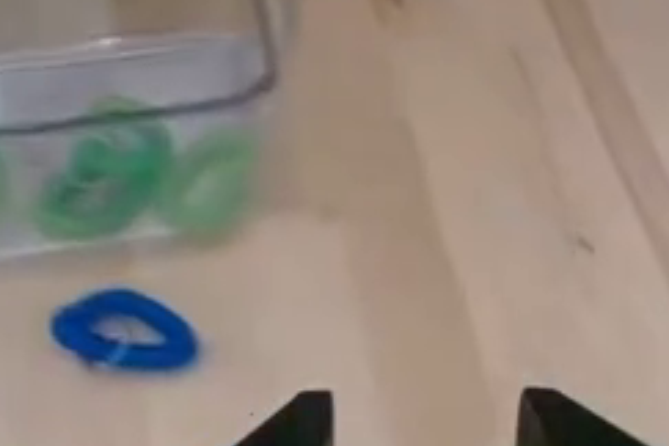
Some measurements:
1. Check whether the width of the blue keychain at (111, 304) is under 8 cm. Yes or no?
yes
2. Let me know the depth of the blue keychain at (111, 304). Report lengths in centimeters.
38.9 cm
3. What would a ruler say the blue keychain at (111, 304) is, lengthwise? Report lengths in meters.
0.060 m
